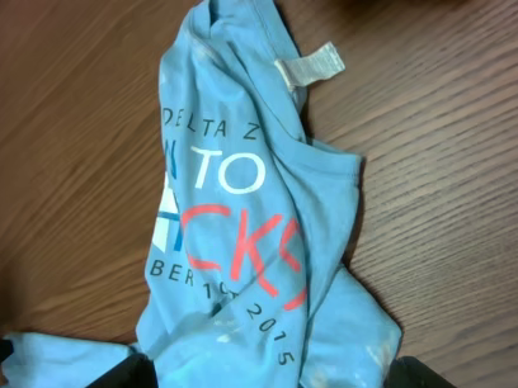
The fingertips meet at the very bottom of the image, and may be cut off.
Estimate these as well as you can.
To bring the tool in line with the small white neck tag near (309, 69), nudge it right.
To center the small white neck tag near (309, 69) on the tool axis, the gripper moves 28 millimetres to the right and 50 millimetres up.
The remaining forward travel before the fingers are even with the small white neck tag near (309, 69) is 272 millimetres.
